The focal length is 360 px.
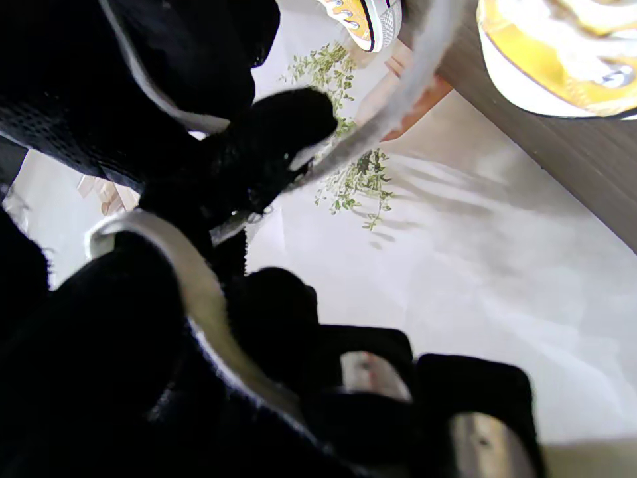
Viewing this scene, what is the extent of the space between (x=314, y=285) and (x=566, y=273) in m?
0.28

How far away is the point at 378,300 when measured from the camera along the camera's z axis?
47.9 cm

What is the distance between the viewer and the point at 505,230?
424 millimetres

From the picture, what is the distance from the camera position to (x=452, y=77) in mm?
437

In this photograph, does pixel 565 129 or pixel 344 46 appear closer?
pixel 565 129

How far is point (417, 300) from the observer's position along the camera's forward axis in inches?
18.03

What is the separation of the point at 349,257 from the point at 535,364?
234 millimetres

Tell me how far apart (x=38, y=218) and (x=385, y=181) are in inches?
33.42

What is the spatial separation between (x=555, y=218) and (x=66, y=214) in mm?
895

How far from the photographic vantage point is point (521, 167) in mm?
423

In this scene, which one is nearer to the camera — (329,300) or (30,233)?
(329,300)

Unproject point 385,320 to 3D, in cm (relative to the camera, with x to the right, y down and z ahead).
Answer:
(8.3, 10.4, 47.1)

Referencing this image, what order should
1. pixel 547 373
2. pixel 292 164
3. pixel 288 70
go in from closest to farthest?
1. pixel 292 164
2. pixel 547 373
3. pixel 288 70

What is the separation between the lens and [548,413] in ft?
1.28

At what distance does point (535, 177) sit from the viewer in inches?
16.40

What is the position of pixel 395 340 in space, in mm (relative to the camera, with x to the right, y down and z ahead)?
(15, 21, 76)

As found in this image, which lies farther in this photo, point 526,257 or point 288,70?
point 288,70

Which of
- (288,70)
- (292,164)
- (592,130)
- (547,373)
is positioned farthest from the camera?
(288,70)

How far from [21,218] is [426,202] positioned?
3.234 feet

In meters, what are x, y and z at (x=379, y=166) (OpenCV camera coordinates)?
(0.077, -0.094, 0.495)

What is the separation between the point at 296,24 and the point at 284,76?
0.08 meters

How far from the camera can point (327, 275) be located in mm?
513

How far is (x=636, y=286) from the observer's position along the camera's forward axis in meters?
0.37
